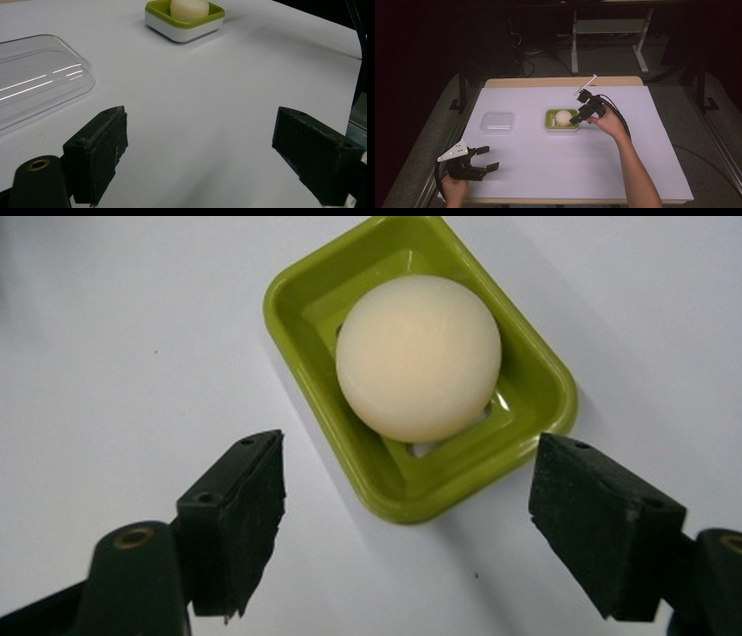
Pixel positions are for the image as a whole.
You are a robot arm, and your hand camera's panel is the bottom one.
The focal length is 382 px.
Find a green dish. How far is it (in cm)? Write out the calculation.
Pixel: (546, 395)
Opposite edges: (317, 419), (510, 302)
Apparent span = √((510 − 317)² + (419 − 302)²) = 226 px
Physical span ≈ 9.1 cm
Distance from the camera = focal length × physical span / apparent span = 382 × 9.1 / 226 = 15.4 cm
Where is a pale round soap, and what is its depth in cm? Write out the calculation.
Pixel: (419, 355)
Opposite edges: (401, 440), (434, 276)
Apparent span = √((434 − 401)² + (440 − 276)²) = 167 px
Physical span ≈ 6.7 cm
Distance from the camera = focal length × physical span / apparent span = 382 × 6.7 / 167 = 15.3 cm
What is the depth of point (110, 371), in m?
0.227
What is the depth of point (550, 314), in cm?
18.6
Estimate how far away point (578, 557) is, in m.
0.080
